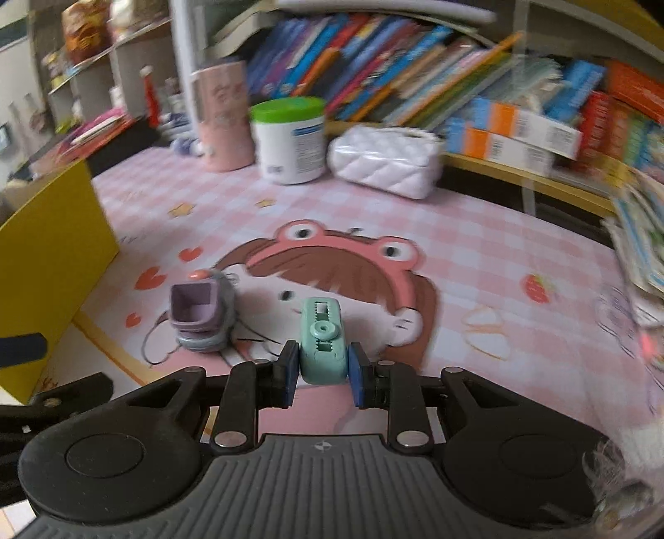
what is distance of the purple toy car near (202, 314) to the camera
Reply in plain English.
Looking through the camera, the purple toy car near (202, 314) is about 7.5 inches away.
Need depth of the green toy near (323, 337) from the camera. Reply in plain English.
The range from the camera to the green toy near (323, 337) is 5.5 inches.
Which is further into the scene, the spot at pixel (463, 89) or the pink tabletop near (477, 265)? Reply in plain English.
Of the pair the spot at pixel (463, 89) and the pink tabletop near (477, 265), the one farther out is the spot at pixel (463, 89).
